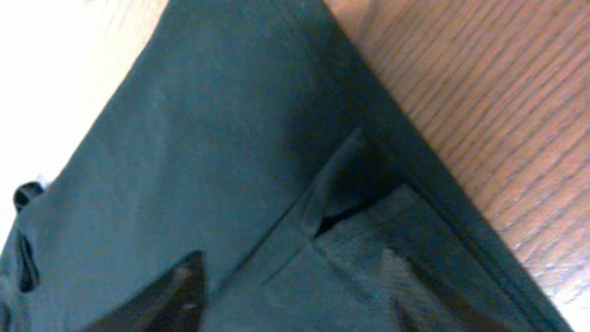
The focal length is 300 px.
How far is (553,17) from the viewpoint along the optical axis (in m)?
0.098

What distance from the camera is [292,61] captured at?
153 mm

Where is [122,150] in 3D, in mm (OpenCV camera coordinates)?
(-139, -11, 244)

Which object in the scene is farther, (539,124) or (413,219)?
(413,219)

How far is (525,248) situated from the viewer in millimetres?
102

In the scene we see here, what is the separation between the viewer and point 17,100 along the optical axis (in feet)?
1.241

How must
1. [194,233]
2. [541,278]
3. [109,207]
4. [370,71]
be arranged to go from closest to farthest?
[541,278], [370,71], [194,233], [109,207]

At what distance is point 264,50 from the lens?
0.535 feet

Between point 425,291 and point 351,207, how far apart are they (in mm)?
70

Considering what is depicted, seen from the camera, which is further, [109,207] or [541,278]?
[109,207]

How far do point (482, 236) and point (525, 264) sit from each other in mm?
15

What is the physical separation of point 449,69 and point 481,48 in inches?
0.48

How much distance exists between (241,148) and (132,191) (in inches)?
4.75

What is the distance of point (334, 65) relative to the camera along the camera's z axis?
140mm

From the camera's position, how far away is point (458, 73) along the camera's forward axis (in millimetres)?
113

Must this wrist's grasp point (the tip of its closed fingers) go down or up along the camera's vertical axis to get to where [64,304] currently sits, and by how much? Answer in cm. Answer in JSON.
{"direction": "down", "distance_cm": 11.1}

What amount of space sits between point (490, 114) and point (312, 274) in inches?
4.07

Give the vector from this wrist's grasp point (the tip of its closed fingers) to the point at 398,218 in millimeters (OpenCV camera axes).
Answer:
(44, -13, 29)

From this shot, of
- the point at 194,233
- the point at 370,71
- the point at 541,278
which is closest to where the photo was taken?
the point at 541,278

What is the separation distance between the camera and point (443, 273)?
115 millimetres

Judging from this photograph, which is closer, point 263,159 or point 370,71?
point 370,71

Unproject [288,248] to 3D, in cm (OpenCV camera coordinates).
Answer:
(-0.2, 4.3, 15.5)

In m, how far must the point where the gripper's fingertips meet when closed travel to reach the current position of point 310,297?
0.063

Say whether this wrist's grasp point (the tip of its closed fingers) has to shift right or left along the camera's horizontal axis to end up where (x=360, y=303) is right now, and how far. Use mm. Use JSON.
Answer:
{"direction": "right", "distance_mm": 31}

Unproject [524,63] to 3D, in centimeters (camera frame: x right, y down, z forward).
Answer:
(8.0, -3.5, 10.2)

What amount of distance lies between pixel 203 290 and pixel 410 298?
0.060 m

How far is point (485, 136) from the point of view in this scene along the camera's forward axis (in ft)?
0.355
